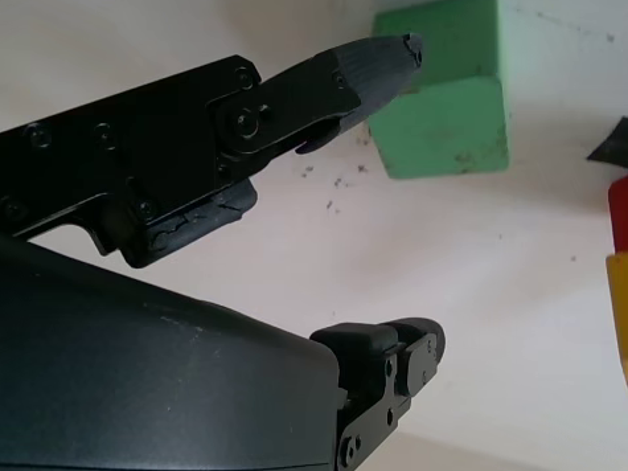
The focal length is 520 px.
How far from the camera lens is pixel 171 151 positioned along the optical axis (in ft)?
0.282

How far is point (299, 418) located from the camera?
0.086m

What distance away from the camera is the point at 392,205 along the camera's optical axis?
1.029 ft

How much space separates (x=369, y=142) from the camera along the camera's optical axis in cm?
27.2

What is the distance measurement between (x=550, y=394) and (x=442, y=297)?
0.194 metres

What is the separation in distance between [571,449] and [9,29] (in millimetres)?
665

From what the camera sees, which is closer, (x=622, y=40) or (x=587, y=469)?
(x=622, y=40)

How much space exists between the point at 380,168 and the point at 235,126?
0.202 metres

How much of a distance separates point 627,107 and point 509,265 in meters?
0.140

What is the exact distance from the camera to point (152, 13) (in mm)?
236

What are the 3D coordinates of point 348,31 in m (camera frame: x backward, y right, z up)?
(-0.223, 0.015, 0.088)

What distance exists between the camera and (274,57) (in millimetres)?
242

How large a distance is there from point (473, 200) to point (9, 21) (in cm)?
26.6

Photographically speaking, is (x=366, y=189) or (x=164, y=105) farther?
(x=366, y=189)

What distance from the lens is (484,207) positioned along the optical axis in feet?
0.986

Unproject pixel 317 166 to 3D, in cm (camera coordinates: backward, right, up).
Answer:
(-29.7, 0.2, 4.0)

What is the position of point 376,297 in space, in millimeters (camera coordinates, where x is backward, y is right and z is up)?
(-412, 48, -48)

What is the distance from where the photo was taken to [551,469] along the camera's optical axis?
0.691m

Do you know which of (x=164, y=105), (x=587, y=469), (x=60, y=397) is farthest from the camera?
(x=587, y=469)

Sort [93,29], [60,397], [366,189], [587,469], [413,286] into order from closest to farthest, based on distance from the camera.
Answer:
[60,397] < [93,29] < [366,189] < [413,286] < [587,469]

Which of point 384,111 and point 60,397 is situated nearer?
point 60,397

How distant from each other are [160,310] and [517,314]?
1.212 ft

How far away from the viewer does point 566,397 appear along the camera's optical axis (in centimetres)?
49.0
